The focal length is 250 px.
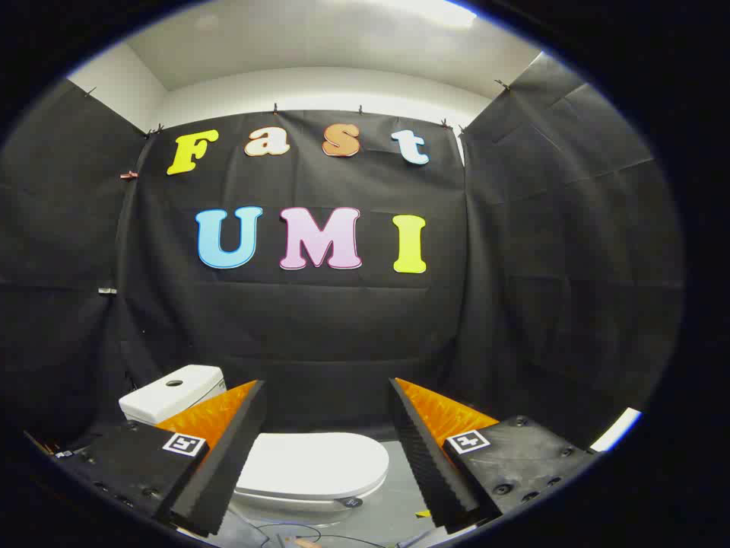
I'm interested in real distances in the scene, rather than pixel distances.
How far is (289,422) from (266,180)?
1458 mm

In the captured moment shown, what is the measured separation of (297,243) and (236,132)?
3.532ft

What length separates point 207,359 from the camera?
3.010 feet

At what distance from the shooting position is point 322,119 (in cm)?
139.0

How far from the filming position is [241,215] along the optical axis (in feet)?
3.522

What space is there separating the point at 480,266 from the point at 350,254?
712 millimetres

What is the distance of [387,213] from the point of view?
1259 millimetres

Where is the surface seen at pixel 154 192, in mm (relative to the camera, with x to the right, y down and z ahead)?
(-1197, -577, 999)

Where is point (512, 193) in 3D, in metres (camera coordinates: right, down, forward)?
(0.828, -0.503, 1.131)

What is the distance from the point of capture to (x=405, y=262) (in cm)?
121.0

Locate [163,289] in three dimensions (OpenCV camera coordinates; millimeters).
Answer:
(-934, 75, 891)

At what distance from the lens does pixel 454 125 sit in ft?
5.907

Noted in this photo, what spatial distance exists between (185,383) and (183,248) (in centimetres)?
79.6

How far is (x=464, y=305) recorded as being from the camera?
1.288m

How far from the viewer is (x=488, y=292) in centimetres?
118.7

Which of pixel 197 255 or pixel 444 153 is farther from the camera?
pixel 444 153

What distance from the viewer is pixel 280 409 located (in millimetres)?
989

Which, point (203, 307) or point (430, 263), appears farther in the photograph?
point (430, 263)

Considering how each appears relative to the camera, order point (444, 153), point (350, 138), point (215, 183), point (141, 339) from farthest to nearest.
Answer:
1. point (444, 153)
2. point (350, 138)
3. point (215, 183)
4. point (141, 339)

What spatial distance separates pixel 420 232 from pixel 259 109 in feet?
5.006

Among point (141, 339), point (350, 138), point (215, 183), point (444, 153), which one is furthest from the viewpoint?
point (444, 153)

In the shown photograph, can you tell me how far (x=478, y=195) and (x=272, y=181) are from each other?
48.09 inches
